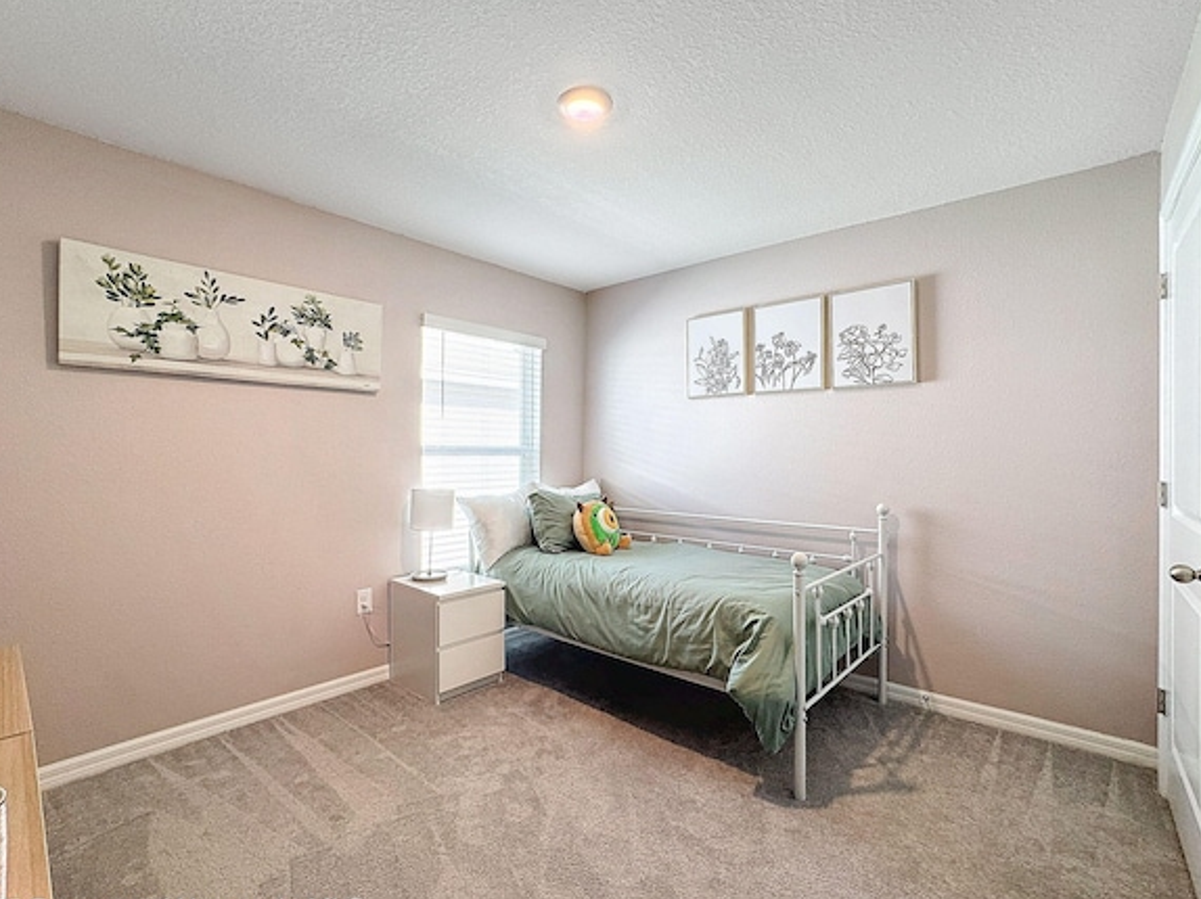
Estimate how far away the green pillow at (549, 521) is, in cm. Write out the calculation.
Edge pixels: (551, 489), (551, 554)
True size: about 35.8 cm
Apparent size = 554 - 489 = 65 px
Focal length: about 600 px
Depth = focal length * true size / apparent size = 600 * 35.8 / 65 = 330.5 cm
